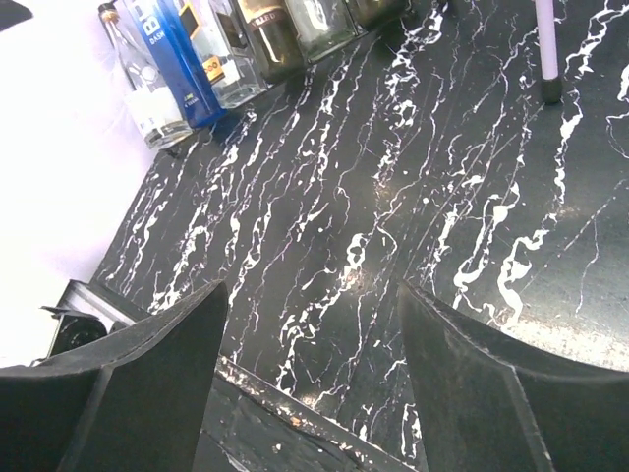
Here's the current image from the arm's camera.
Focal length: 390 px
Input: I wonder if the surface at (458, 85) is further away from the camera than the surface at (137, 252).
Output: nope
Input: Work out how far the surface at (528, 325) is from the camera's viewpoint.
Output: 33.3 cm
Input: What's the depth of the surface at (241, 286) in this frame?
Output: 53.0 cm
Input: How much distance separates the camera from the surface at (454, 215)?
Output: 40.7 cm
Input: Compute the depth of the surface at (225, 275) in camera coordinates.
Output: 55.4 cm
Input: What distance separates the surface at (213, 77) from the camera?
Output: 63.4 cm
